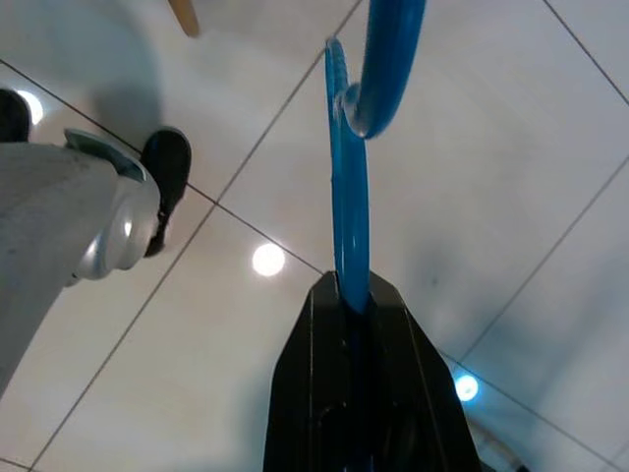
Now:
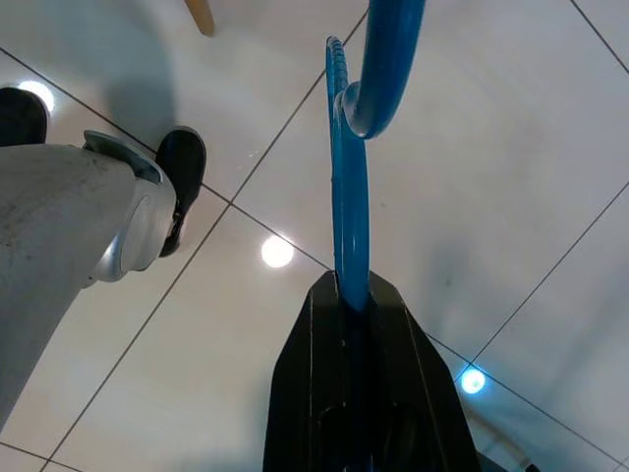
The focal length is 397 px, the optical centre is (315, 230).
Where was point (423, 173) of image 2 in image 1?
[408, 173]
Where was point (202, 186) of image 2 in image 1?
[188, 186]
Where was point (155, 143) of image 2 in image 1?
[140, 143]
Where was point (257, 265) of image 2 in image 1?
[245, 267]
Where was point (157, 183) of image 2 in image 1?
[141, 181]
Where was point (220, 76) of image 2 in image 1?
[205, 77]
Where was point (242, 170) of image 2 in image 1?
[228, 171]
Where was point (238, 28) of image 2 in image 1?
[223, 29]
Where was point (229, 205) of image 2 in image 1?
[215, 205]
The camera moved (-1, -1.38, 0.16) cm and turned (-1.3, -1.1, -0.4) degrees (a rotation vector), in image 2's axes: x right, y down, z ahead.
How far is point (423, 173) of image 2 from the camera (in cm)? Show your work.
In image 1: (408, 173)
Lens distortion: small
Without the rotation = (408, 173) rotated by (1.3, 1.1, 0.4) degrees = (417, 164)
Shift in y = 164 - 173 = -9 px, too small to triangulate
Depth: about 64.6 cm
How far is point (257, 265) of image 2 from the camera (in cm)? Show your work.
In image 1: (245, 267)
Lens distortion: small
Without the rotation = (245, 267) rotated by (1.3, 1.1, 0.4) degrees = (253, 257)
Shift in y = 257 - 265 = -8 px, too small to triangulate
Depth: about 66.1 cm
